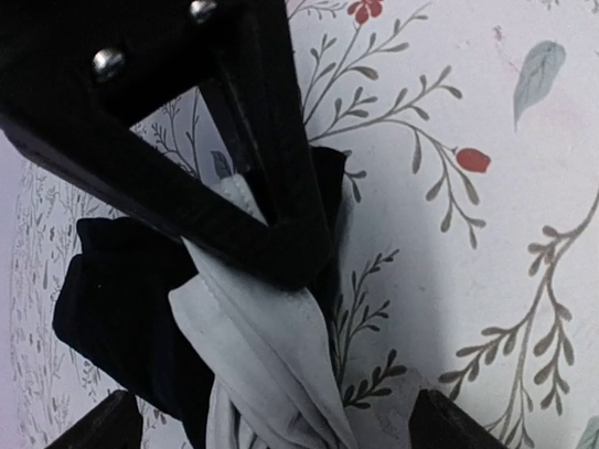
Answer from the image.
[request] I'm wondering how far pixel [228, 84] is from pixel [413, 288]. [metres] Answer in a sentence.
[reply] The Euclidean distance from pixel [413, 288] to pixel [228, 84] measures 0.076 m.
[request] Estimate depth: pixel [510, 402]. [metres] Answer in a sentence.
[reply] Relative to the camera, pixel [510, 402] sits at a depth of 0.083 m.
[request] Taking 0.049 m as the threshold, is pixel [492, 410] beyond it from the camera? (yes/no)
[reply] yes
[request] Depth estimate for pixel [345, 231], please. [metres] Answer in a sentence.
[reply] Pixel [345, 231] has a depth from the camera of 0.124 m.
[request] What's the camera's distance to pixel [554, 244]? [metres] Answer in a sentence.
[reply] Pixel [554, 244] appears at a camera distance of 0.084 m.
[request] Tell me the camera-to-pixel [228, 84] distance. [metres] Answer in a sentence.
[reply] Looking through the camera, pixel [228, 84] is about 0.083 m away.
